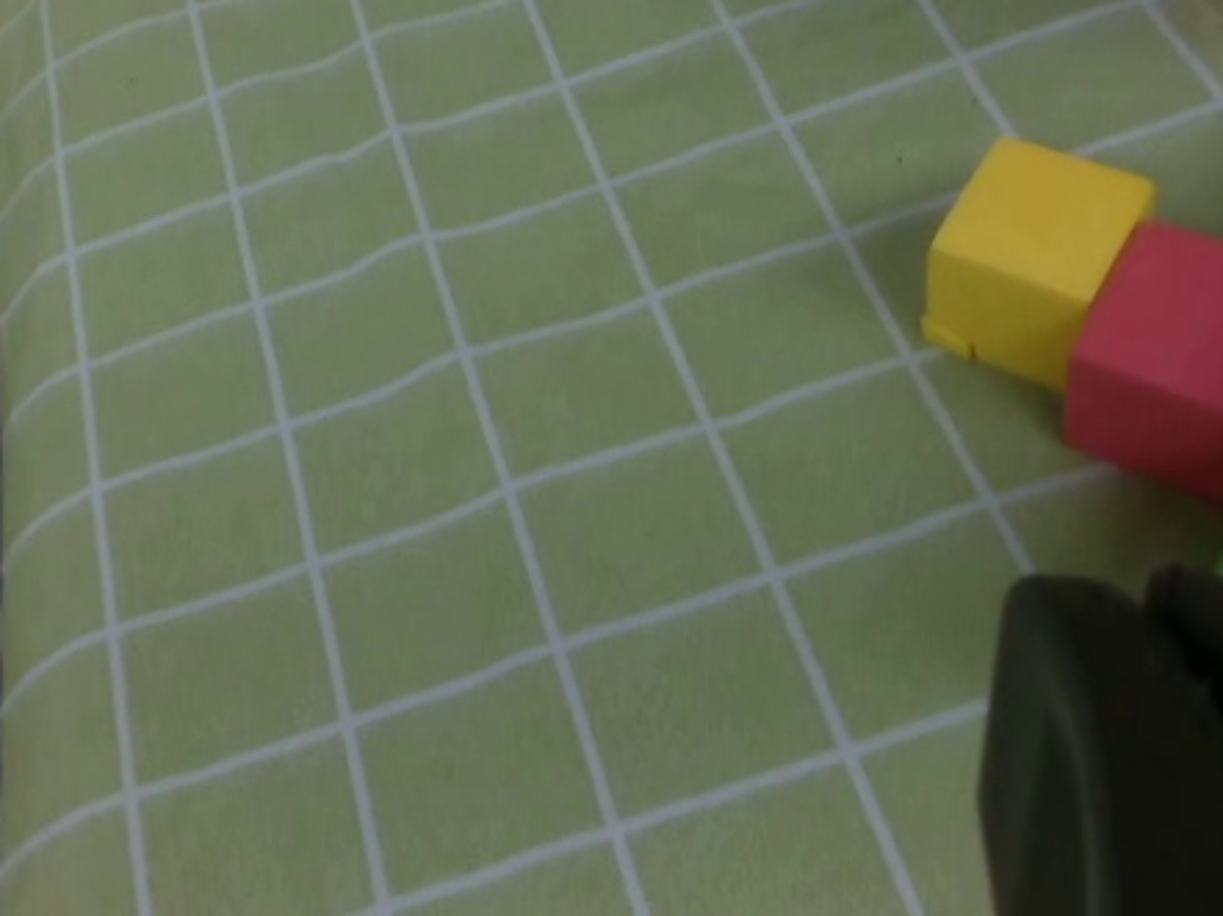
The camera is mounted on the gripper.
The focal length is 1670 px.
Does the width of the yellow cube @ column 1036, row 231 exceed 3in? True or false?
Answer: False
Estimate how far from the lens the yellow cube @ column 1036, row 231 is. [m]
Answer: Estimated at 0.354m.
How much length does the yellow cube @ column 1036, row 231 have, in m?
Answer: Approximately 0.049m.
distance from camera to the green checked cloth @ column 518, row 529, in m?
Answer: It's roughly 0.374m from the lens.
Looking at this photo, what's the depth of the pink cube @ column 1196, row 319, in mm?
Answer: I'd say 333mm.
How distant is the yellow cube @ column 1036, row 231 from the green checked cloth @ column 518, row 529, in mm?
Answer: It's about 129mm.
